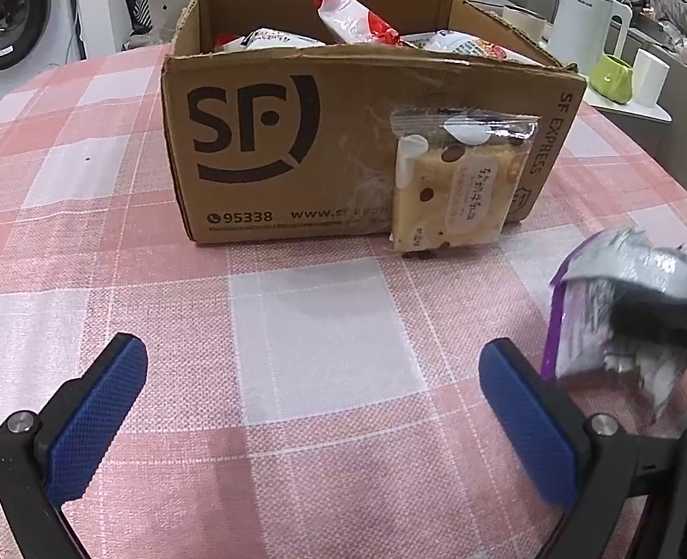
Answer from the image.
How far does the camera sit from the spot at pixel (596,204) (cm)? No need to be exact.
Around 26 centimetres

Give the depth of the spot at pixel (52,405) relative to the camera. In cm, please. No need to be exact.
Around 7 centimetres

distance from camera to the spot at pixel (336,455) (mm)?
Around 147 millimetres

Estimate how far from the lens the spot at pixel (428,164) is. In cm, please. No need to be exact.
Around 17 centimetres

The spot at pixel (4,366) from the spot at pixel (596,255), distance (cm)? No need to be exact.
Around 29 centimetres

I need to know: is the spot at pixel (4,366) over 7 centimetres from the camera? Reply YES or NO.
YES

